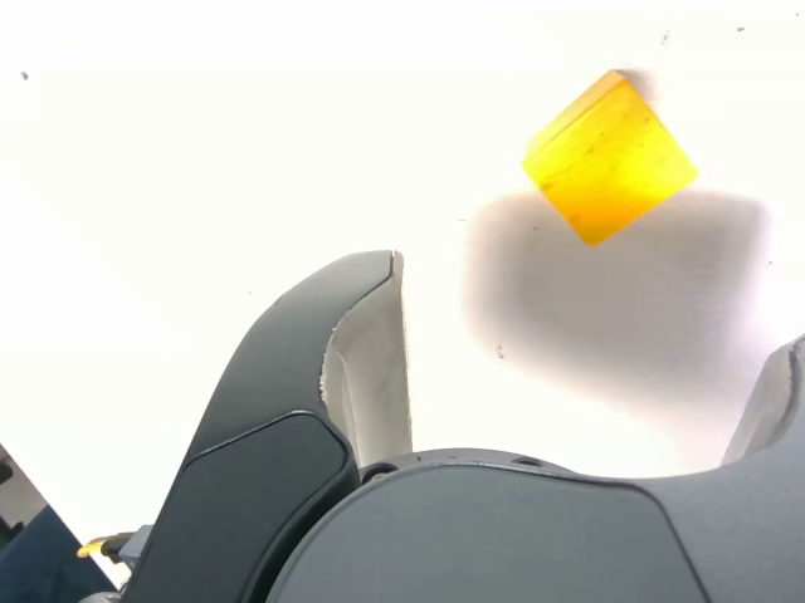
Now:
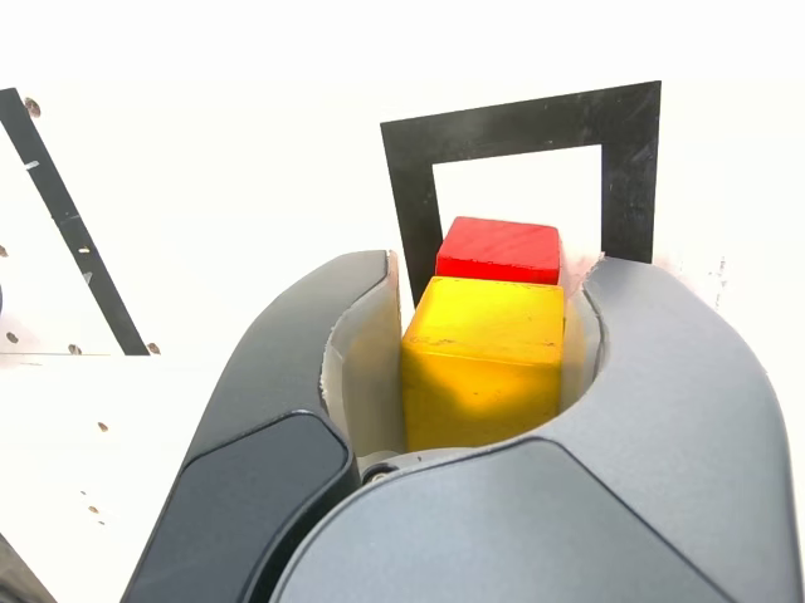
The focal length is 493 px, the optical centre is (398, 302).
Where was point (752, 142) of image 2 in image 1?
out of view
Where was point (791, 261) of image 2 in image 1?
out of view
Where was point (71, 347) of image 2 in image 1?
out of view
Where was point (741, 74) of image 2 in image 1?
out of view
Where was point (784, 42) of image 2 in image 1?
out of view
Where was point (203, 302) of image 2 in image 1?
out of view
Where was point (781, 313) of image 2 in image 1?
out of view
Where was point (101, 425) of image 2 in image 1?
out of view
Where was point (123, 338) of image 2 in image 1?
out of view
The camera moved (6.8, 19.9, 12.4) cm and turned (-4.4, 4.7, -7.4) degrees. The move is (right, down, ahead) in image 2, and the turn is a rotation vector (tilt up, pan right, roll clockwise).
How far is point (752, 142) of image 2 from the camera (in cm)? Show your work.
Match in image 1: out of view, so can't triangulate
Depth: about 15.9 cm
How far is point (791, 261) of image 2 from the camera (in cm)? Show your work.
Match in image 1: out of view, so can't triangulate
Depth: about 17.4 cm
